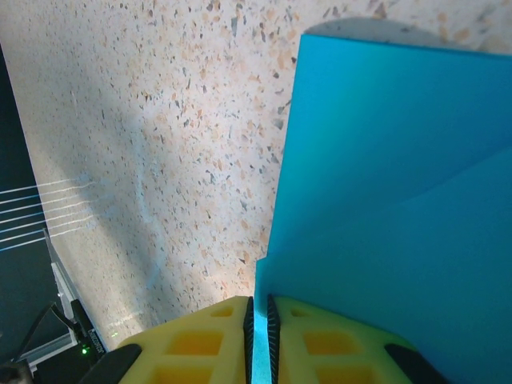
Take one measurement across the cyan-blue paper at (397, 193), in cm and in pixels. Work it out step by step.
True size ≈ 5.4 cm
Endpoints: (384, 328), (413, 47)
Size in pixels = sqrt((413 - 384)^2 + (328 - 47)^2) = 282 px
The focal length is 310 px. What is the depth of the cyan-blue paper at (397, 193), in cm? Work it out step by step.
Distance from the camera = focal length * true size / size in pixels = 310 * 5.4 / 282 = 5.9 cm
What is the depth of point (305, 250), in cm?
7.7
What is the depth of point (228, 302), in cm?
8.3
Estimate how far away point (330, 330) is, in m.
0.069
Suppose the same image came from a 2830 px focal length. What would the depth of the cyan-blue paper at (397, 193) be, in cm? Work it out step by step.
Distance from the camera = focal length * true size / size in pixels = 2830 * 5.4 / 282 = 54.2 cm
